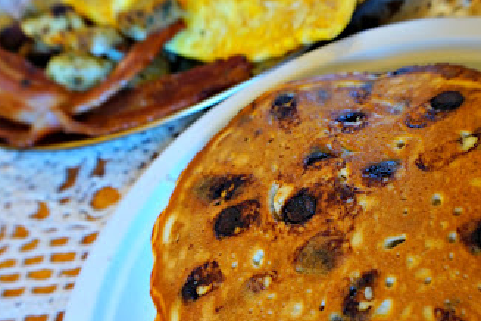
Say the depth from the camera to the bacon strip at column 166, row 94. 40.2 centimetres
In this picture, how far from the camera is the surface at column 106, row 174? 41.7 centimetres
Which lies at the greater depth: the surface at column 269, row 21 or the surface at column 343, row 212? the surface at column 269, row 21
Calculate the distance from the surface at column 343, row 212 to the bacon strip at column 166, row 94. 14.7 centimetres
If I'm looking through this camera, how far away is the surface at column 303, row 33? 39.5 centimetres
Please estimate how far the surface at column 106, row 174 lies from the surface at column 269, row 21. 11.8 centimetres
